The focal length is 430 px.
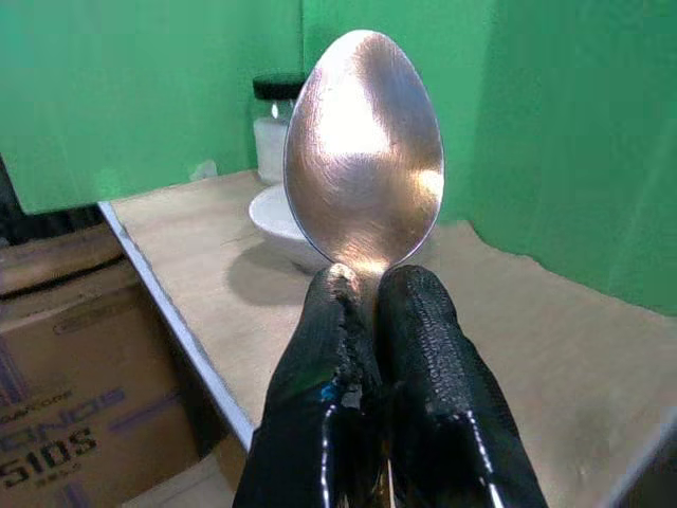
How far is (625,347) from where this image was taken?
1.046 ft

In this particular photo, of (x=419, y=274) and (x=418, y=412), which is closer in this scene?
(x=418, y=412)

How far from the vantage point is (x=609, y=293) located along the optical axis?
0.361m

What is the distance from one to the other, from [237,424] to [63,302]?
0.600 meters

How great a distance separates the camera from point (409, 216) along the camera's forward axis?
11.3 centimetres

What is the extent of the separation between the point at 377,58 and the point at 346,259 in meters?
0.053

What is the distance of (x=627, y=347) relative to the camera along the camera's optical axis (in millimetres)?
319

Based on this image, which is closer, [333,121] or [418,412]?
[418,412]

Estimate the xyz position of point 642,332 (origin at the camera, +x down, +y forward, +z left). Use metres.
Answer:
(0.066, 0.333, -0.240)

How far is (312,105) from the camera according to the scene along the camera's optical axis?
11.0cm

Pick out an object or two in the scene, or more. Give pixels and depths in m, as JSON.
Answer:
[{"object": "spoon", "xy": [365, 148], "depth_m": 0.112}]

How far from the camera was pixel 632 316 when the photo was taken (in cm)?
35.0

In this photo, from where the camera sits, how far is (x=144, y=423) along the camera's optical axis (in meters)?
0.840

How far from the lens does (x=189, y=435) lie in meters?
0.900

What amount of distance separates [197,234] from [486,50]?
367 mm

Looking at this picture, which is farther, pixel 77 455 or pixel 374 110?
pixel 77 455

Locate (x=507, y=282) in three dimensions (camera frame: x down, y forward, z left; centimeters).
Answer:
(3.1, 40.3, -16.1)
